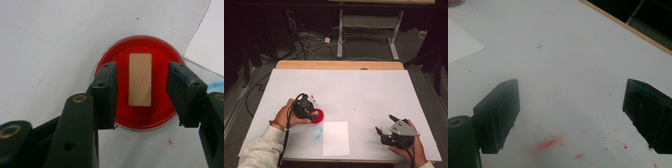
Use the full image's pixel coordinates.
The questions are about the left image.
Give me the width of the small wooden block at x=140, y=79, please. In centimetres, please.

Approximately 1.4 cm.

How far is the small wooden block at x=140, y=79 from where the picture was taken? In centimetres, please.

It's roughly 9.7 cm from the lens.

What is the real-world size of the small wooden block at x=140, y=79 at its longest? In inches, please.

1.3 in.

